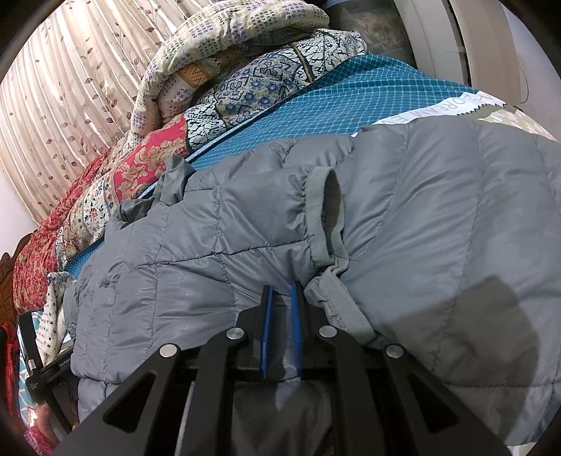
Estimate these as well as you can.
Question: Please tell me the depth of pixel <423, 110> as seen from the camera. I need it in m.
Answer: 0.169

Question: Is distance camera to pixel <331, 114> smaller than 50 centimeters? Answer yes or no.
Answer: yes

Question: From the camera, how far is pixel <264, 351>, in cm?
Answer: 6.7

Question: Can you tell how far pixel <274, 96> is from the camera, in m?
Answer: 0.385

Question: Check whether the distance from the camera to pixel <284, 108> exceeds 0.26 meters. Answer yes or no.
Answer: yes

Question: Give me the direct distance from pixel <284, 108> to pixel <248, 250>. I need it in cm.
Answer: 34.2

